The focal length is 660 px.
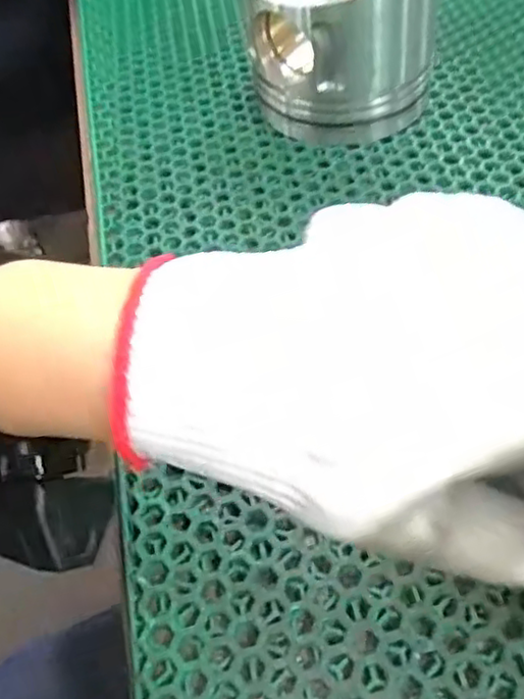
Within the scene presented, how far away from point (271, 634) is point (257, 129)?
296 millimetres

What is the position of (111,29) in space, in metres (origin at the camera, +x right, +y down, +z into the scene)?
(-0.112, -0.241, 0.502)

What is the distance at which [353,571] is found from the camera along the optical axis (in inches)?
10.00

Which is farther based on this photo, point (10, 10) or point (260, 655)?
point (10, 10)

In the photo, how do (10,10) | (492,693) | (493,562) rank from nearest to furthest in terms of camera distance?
1. (493,562)
2. (492,693)
3. (10,10)

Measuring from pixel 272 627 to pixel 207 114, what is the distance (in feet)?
1.042

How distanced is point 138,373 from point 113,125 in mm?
314

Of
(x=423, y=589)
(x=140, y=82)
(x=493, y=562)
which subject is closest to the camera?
(x=493, y=562)

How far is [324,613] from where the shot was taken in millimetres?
246

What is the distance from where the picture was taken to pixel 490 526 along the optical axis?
166mm

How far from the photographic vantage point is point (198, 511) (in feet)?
0.904

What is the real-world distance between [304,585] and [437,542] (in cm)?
10.0

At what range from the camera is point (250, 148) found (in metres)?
0.405

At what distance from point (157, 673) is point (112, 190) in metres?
0.269

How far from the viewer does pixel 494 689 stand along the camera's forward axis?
0.224 metres

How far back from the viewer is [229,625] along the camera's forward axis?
24.9cm

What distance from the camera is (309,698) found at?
232 mm

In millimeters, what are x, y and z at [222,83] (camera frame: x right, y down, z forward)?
(-26, -182, 451)

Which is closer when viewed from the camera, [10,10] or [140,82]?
[140,82]

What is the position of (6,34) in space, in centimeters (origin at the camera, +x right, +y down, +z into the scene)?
(-24.4, -30.4, 64.9)

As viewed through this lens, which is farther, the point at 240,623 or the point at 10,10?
the point at 10,10

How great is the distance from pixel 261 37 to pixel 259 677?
0.314 m

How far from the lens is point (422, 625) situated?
0.788 ft
